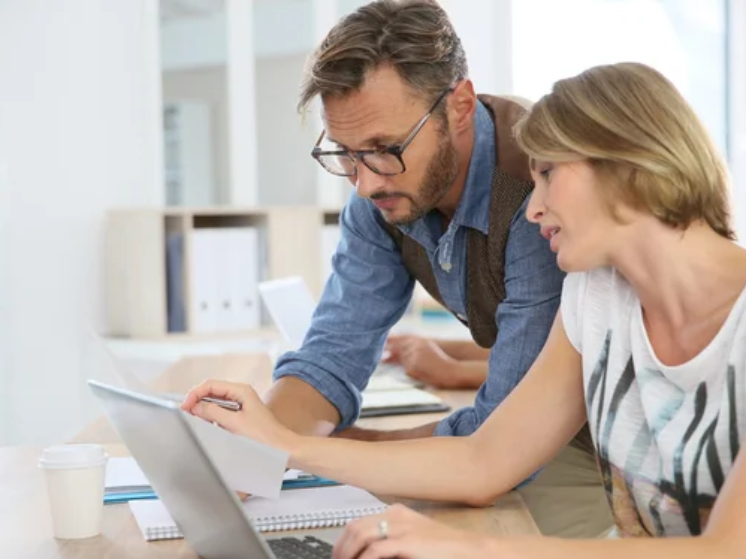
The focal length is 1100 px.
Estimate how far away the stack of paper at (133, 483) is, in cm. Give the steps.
Edges: (103, 496), (156, 496)
Actual size ≈ 6.8 cm
Apparent size = 156 - 103 = 53 px
Distance from the camera = focal length × actual size / apparent size = 1100 × 6.8 / 53 = 141.1 cm
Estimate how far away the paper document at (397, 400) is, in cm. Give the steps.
Edges: (361, 402), (442, 400)
Actual size ≈ 15.1 cm
Apparent size = √((442 - 361)² + (402 - 400)²) = 81 px
Distance from the camera = focal length × actual size / apparent size = 1100 × 15.1 / 81 = 205.1 cm
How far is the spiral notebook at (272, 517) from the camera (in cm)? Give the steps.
Edges: (136, 521), (383, 503)
Actual size ≈ 28.1 cm
Apparent size = √((383 - 136)² + (521 - 503)²) = 248 px
Distance from the camera = focal length × actual size / apparent size = 1100 × 28.1 / 248 = 124.6 cm
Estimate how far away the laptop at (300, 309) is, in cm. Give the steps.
Edges: (258, 284), (414, 386)
Actual size ≈ 40.1 cm
Apparent size = √((414 - 258)² + (386 - 284)²) = 186 px
Distance from the camera = focal length × actual size / apparent size = 1100 × 40.1 / 186 = 237.2 cm
